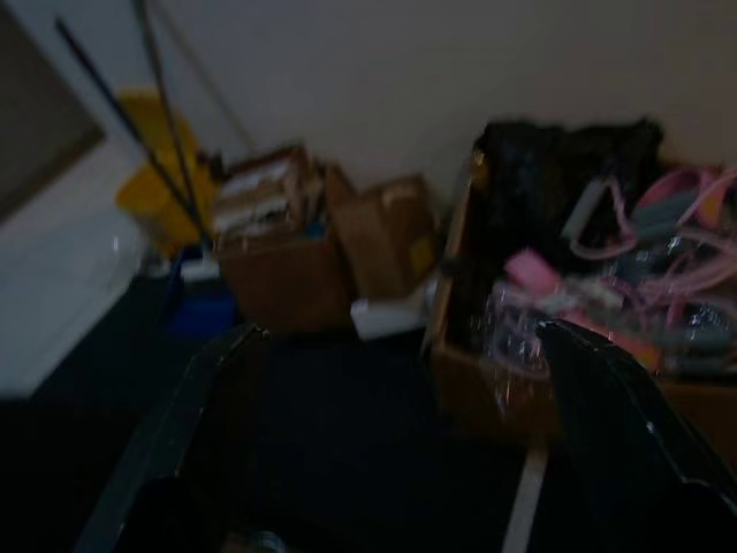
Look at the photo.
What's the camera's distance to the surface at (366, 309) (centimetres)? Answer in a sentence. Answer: From the lens, the surface at (366, 309) is about 100.1 centimetres away.
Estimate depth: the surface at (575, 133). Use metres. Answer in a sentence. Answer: Along the camera's viewing axis, the surface at (575, 133) is 0.770 metres out.
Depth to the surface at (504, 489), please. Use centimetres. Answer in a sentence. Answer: Looking through the camera, the surface at (504, 489) is about 82.7 centimetres away.
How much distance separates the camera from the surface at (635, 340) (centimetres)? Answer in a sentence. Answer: From the viewpoint of this photo, the surface at (635, 340) is 58.2 centimetres away.
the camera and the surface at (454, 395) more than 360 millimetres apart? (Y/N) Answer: Y
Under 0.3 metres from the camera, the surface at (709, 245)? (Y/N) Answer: N
